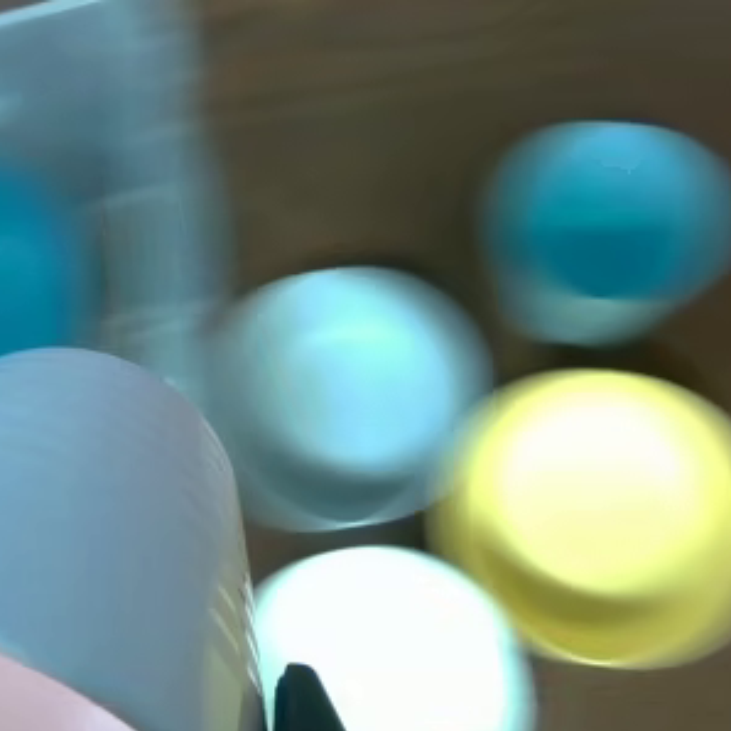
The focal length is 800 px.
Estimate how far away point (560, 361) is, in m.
0.380
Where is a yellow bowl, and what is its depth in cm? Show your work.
Pixel: (609, 518)
Edge pixels: (513, 618), (719, 412)
Size in pixels = sqrt((719 - 513)**2 + (618 - 412)**2) = 291 px
True size ~ 13.2 cm
Depth = focal length * true size / size in pixels = 800 * 13.2 / 291 = 36.3 cm
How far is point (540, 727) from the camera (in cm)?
34.9
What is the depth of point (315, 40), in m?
0.453
